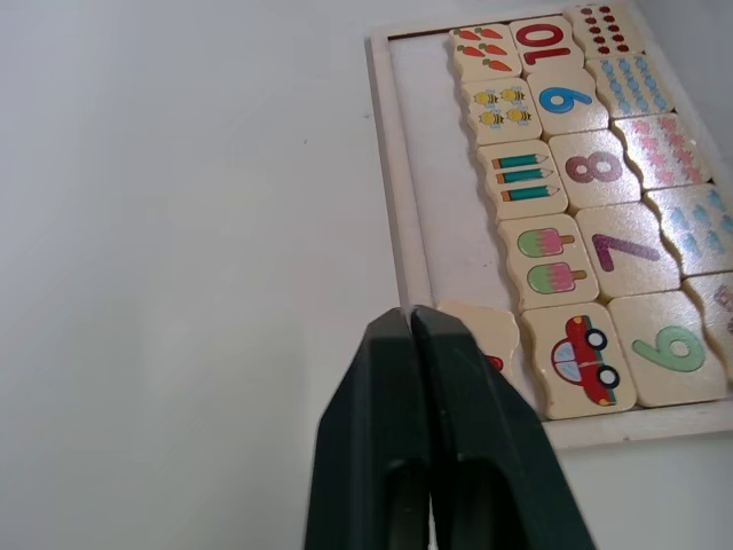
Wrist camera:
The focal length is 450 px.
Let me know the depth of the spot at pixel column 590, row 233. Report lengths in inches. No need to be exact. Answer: ~7 inches
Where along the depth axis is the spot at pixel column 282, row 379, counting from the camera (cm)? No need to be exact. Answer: ~16 centimeters
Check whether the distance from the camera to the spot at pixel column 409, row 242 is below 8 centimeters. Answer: no
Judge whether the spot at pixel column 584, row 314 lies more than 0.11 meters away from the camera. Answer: yes
